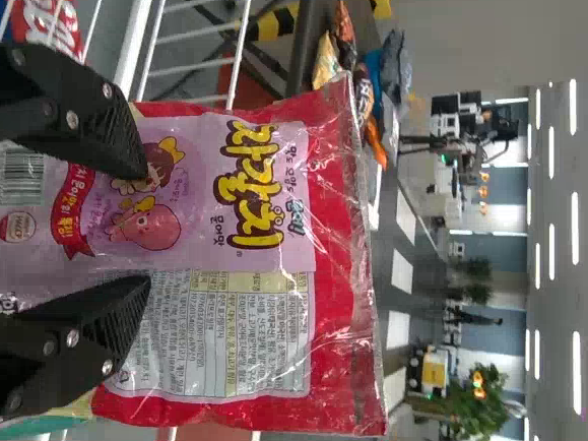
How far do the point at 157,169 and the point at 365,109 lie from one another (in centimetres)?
121.6

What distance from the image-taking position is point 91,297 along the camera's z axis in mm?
134

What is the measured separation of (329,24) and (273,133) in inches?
43.88

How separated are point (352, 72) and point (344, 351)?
113.9 cm

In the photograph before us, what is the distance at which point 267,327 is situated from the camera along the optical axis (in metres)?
0.151

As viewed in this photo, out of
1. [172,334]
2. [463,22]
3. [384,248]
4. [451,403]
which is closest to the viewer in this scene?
[172,334]

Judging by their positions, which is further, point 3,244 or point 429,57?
point 429,57

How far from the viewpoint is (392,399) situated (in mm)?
5532

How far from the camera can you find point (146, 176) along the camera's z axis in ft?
0.508

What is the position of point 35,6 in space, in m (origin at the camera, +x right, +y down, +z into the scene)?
(-0.157, -0.130, 0.240)

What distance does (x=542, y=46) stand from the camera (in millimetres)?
1766

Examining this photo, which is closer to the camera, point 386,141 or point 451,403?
point 386,141

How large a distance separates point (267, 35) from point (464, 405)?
651.4 cm

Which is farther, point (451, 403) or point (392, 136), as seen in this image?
point (451, 403)

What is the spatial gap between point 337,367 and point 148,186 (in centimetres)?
10.3

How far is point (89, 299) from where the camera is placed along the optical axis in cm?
13.2

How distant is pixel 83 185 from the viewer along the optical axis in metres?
0.158

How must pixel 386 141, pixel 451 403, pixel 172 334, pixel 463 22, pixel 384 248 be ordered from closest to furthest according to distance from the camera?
1. pixel 172 334
2. pixel 386 141
3. pixel 463 22
4. pixel 384 248
5. pixel 451 403

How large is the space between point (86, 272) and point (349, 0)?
1.424 metres

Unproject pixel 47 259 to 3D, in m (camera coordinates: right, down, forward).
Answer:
(-0.097, 0.015, 0.155)

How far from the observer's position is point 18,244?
156mm

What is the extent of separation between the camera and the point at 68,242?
15.4cm

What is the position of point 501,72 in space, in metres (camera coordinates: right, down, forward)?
(1.013, -0.726, 1.970)
